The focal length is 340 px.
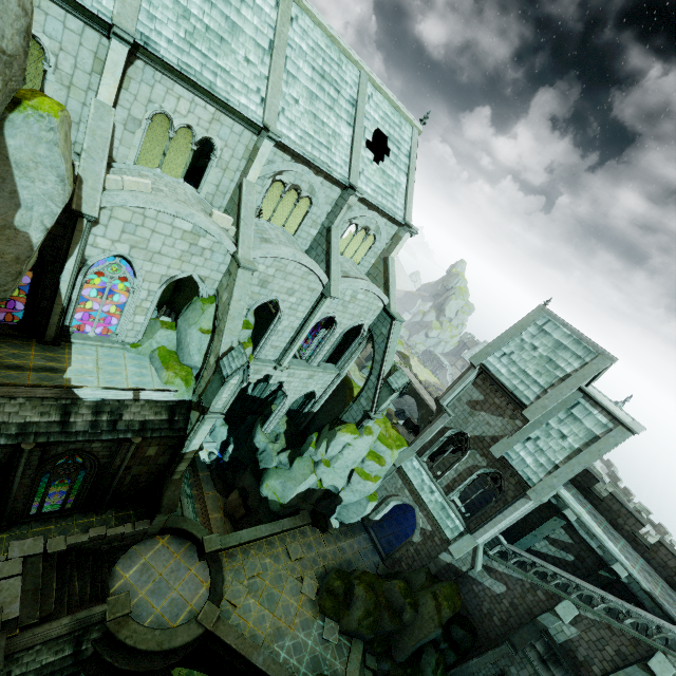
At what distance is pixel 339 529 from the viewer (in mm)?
26312

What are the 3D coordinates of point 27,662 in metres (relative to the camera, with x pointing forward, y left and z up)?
(13.16, 12.07, -12.64)

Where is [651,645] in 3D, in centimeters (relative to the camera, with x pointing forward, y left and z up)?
(1672, -1549, -1523)

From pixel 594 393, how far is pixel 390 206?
1806 centimetres

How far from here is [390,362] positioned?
77.5ft

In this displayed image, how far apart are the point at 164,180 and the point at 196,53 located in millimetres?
5120

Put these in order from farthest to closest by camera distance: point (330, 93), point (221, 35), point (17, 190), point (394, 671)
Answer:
1. point (394, 671)
2. point (330, 93)
3. point (221, 35)
4. point (17, 190)

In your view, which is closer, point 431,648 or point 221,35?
point 221,35

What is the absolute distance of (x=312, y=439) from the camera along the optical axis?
81.3 feet

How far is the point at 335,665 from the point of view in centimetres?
1897

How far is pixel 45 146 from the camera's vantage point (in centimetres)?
759

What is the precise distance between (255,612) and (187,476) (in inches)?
368

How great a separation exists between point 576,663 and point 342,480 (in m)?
16.0

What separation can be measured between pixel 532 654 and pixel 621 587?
6415mm

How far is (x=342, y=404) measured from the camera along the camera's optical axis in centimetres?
2692

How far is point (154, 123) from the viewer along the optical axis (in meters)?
21.6

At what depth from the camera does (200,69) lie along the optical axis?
1375cm

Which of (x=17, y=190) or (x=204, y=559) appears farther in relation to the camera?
(x=204, y=559)

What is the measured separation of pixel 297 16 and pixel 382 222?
1156 cm

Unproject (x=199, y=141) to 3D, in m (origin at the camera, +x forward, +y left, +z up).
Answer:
(15.05, 6.18, 8.77)

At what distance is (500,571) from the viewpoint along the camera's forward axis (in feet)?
71.6

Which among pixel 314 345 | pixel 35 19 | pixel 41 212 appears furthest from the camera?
pixel 314 345

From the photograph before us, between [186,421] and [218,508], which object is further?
[218,508]
